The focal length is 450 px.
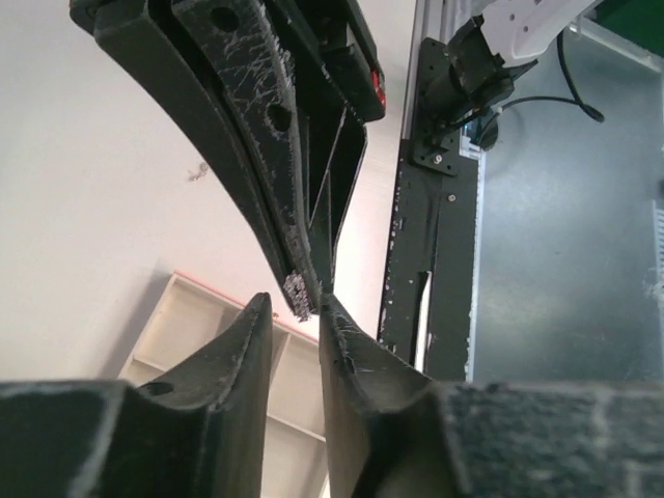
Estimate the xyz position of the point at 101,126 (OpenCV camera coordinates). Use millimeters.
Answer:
(-237, -126, 439)

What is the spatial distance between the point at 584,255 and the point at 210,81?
0.673 meters

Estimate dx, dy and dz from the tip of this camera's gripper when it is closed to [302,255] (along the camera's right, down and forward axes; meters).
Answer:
(0.002, -0.016, 0.013)

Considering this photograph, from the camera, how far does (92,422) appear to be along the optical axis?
0.033 m

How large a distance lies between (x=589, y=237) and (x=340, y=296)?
0.415m

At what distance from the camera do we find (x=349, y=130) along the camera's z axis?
0.610 ft

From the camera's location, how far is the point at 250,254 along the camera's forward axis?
473 millimetres

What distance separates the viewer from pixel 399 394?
0.072 metres

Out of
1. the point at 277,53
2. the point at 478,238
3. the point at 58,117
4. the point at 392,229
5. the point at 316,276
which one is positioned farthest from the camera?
the point at 478,238

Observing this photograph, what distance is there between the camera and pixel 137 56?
0.395 feet

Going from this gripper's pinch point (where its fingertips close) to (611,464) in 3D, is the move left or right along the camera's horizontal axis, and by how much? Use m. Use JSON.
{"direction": "right", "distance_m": 0.032}

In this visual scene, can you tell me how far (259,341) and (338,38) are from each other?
10.2 centimetres

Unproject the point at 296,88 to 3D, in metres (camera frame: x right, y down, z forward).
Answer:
(-0.013, -0.057, 0.158)

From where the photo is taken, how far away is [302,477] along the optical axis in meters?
0.439

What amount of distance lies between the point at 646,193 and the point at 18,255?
34.85 inches

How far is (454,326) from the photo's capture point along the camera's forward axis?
552 mm

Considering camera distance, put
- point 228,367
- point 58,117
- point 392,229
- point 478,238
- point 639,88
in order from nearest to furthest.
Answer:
point 228,367 → point 58,117 → point 392,229 → point 478,238 → point 639,88

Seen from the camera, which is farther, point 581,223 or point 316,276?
point 581,223

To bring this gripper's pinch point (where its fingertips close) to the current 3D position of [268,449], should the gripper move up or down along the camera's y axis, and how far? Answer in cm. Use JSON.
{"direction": "down", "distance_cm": 17.9}

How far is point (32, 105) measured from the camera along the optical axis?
1.370 feet

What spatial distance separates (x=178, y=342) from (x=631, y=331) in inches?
24.79

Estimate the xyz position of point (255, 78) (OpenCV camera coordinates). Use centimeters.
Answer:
(-2.2, -4.8, 12.5)

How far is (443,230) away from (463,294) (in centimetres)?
8.3

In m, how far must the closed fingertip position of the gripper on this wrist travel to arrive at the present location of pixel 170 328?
0.314

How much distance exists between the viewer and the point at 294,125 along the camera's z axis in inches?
5.41

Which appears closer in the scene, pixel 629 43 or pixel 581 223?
pixel 581 223
